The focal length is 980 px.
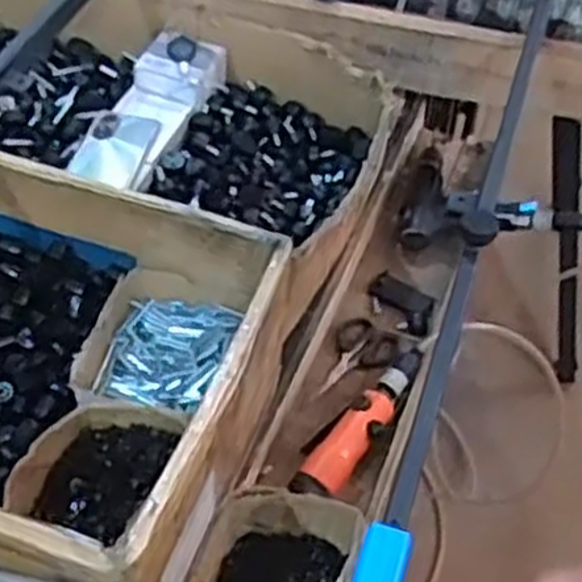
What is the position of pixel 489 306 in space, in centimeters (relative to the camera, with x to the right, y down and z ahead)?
(36.9, 2.8, 183.0)

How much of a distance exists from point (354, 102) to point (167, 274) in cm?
34.9

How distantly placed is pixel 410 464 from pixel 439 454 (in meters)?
0.750

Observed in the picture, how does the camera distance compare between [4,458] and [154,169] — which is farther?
[154,169]

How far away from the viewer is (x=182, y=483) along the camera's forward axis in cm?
70.5

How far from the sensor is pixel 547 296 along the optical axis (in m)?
1.666

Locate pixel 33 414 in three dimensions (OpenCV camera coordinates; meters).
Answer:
(-0.231, 0.110, 0.885)

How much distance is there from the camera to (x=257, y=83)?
1200 millimetres

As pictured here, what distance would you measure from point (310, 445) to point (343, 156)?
366 mm

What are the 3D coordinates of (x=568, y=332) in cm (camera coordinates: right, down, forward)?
(48.9, 7.3, 173.5)

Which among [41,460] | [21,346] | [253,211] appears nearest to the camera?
[41,460]

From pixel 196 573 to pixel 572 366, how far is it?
44.56 inches

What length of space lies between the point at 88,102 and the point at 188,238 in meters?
0.357

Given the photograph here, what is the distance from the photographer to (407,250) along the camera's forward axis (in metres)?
1.191

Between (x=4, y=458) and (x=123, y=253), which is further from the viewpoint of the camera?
(x=123, y=253)

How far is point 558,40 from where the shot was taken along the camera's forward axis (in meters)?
1.113

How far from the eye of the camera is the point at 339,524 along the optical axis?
0.837m

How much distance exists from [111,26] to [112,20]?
10 mm

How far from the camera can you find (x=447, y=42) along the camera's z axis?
1147mm

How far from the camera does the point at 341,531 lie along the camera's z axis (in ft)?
2.751

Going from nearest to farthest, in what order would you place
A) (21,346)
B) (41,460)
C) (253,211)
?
(41,460)
(21,346)
(253,211)

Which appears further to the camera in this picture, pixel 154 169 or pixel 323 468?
pixel 154 169

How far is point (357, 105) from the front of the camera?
1166mm
